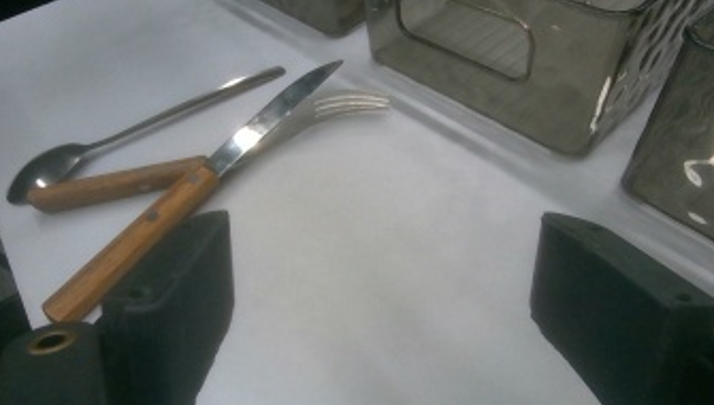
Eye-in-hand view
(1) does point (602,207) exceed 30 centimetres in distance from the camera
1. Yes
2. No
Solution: 2.
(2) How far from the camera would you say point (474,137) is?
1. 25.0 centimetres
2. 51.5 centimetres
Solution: 1.
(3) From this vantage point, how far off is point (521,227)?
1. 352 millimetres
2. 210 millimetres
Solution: 2.
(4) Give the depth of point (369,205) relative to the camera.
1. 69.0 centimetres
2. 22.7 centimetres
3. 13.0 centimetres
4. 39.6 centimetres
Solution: 2.
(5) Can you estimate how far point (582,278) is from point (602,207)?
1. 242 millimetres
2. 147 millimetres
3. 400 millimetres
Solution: 2.
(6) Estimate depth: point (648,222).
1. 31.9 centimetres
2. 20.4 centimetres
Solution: 2.
